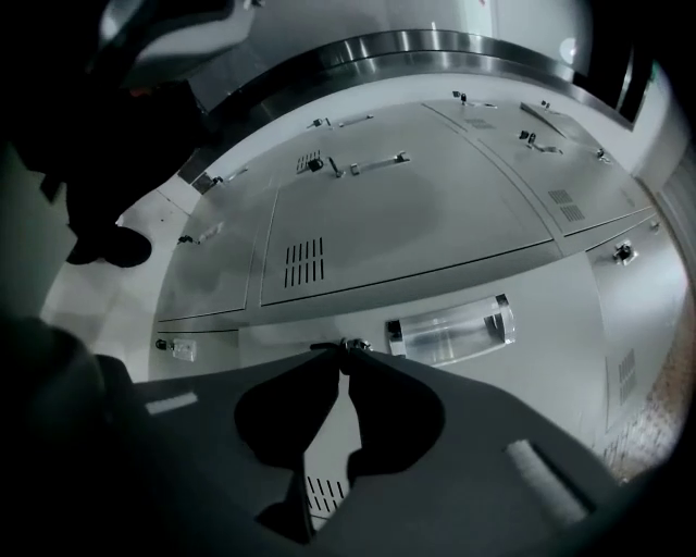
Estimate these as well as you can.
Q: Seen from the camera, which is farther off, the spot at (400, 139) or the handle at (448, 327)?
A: the spot at (400, 139)
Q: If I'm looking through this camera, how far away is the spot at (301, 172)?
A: 32 cm
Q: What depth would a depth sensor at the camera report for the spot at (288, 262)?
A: 24 cm
